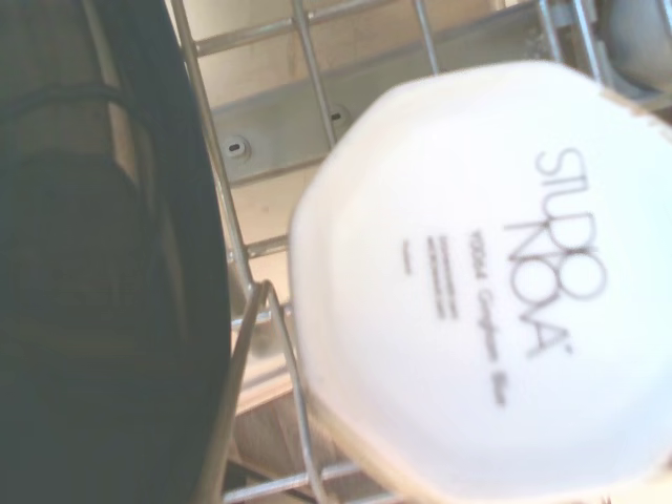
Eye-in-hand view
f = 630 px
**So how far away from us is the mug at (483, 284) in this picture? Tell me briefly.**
That's 88 millimetres.

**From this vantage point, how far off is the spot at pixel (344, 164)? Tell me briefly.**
Looks like 96 millimetres.

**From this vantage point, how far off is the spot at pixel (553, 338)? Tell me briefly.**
Looks like 85 millimetres.

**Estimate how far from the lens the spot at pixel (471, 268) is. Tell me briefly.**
It's about 89 millimetres away.

